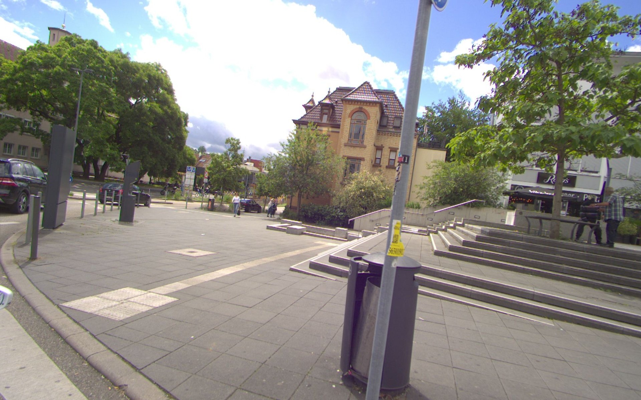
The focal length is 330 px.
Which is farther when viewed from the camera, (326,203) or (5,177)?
(326,203)

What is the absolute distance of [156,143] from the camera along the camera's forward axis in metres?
41.4

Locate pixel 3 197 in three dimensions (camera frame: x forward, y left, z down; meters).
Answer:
(10.10, 9.77, -0.34)

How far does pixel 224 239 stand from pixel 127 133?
3574 centimetres

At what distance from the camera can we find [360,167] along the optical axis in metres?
28.3

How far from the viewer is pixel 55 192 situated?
8.43m

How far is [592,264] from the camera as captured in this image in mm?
7062

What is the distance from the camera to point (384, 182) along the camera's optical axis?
26138 millimetres

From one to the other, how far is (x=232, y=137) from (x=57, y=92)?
1836 centimetres

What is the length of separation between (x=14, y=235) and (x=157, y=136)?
37.7 metres

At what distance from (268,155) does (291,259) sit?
1867 centimetres

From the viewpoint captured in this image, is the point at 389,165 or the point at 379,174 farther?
the point at 389,165

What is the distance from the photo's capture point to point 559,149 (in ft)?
28.2

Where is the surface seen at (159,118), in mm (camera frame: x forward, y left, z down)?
(40675, 20099, -10811)

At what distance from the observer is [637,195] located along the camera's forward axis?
68.3 ft

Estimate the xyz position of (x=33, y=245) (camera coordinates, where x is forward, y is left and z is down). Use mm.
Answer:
(6549, 5736, 700)

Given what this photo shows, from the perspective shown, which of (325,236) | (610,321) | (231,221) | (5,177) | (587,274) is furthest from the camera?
(231,221)

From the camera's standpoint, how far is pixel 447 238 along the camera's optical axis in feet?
33.0

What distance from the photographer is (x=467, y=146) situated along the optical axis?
31.3 feet

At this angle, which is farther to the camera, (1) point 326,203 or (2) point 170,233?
(1) point 326,203

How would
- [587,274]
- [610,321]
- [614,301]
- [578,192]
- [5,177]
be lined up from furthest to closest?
[578,192]
[5,177]
[587,274]
[614,301]
[610,321]

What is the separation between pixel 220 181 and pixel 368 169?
1331cm

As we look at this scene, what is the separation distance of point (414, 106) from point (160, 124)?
4598cm
